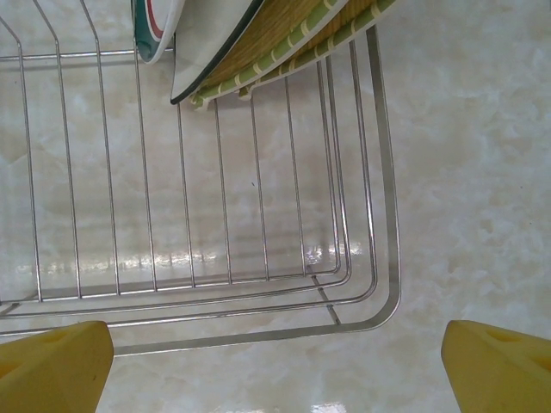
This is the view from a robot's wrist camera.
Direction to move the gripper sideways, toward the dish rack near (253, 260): left.
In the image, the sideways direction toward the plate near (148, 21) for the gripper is left.
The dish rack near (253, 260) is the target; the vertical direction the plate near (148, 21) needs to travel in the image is down.
